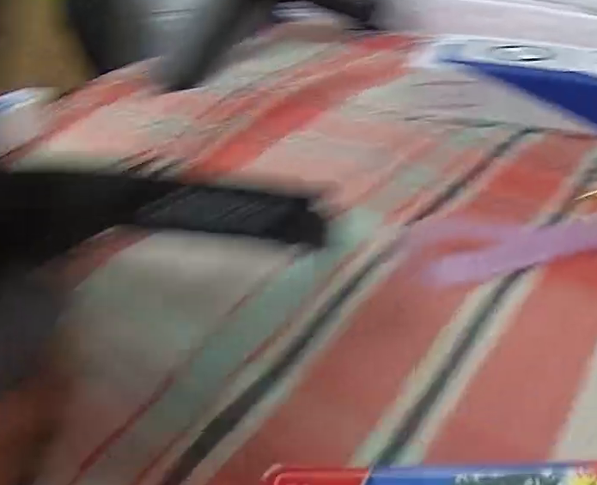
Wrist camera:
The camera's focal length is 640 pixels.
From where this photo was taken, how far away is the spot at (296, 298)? 226 mm
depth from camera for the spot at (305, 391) 188 mm
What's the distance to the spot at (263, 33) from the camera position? 527 mm
